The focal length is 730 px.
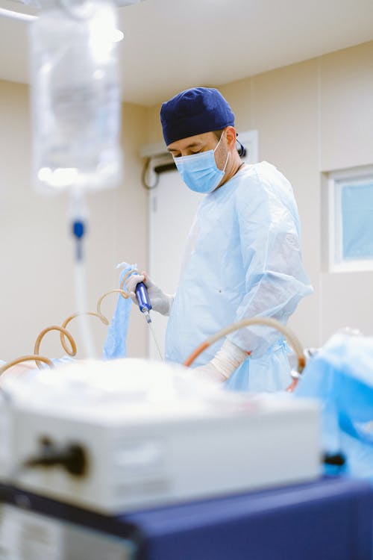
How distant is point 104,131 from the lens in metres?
0.76

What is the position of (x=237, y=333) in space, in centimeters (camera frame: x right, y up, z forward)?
(11, -12, 159)

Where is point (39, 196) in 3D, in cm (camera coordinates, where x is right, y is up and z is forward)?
(-90, 51, 447)

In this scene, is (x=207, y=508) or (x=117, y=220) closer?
(x=207, y=508)

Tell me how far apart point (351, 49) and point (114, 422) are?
359 centimetres

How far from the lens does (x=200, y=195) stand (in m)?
4.56

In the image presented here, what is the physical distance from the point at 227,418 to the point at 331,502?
14cm

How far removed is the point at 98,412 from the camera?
627 millimetres

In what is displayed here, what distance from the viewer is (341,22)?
3.49 metres

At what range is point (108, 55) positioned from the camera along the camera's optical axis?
0.80 meters

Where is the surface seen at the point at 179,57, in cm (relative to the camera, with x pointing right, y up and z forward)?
(-4, 123, 405)

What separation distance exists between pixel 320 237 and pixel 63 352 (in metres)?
1.74

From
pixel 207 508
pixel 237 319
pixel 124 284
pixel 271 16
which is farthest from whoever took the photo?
pixel 271 16

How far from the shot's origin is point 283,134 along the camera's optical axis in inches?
162

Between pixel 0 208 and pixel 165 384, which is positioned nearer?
pixel 165 384

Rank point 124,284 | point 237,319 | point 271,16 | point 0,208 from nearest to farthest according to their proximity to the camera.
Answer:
point 237,319
point 124,284
point 271,16
point 0,208

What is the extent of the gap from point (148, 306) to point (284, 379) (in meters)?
0.46

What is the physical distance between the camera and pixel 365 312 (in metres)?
3.66

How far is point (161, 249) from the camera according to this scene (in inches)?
193

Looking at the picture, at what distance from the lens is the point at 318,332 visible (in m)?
3.88

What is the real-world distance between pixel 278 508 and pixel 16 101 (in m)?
4.15

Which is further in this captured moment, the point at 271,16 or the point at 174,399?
the point at 271,16

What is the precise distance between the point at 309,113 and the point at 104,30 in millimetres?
3319
